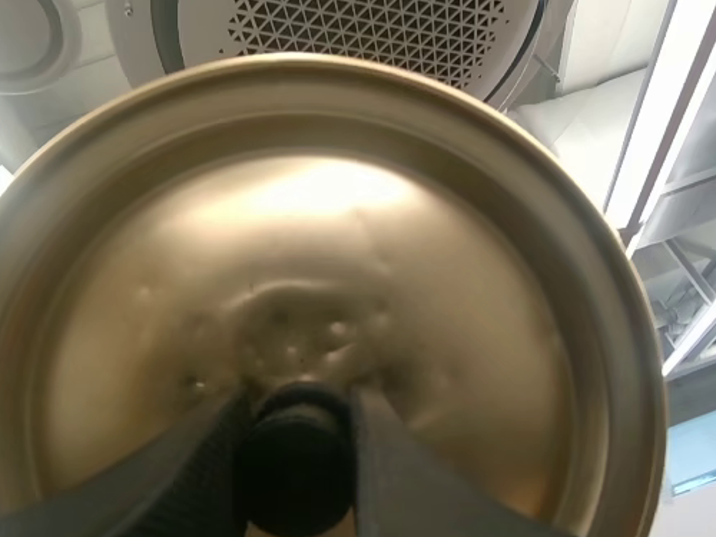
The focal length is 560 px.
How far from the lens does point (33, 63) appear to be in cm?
112.5

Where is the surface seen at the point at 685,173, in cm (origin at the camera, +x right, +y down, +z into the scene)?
(134.8, -39.0, 226.6)

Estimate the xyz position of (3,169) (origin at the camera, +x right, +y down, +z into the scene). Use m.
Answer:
(-0.801, -0.224, 1.266)

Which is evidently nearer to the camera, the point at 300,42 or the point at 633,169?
the point at 300,42

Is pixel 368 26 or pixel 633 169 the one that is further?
pixel 633 169

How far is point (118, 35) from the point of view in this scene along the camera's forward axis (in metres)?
1.04

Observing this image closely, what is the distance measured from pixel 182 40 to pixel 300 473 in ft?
3.61

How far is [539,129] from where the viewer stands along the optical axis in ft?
7.10

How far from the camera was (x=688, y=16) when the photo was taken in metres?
1.28

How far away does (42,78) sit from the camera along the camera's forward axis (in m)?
1.14

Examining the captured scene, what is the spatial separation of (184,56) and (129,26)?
0.10 metres

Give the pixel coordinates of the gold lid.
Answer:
[471,312]

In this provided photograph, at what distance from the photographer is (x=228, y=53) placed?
1098mm

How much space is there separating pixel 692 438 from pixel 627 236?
3.64 meters

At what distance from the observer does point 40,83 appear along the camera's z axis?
115.6 cm

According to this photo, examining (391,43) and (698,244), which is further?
(698,244)

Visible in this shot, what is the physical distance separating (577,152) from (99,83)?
6.144ft

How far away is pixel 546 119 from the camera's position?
2.18 meters
